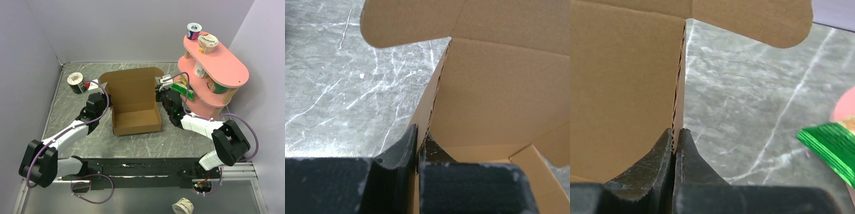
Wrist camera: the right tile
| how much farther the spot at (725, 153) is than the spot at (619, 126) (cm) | 18 |
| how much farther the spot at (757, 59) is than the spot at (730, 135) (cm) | 8 |
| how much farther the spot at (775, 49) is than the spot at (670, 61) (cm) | 32 |
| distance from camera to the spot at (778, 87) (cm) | 41 |
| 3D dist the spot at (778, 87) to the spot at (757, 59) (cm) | 6 |
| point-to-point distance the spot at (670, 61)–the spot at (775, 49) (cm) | 35 |
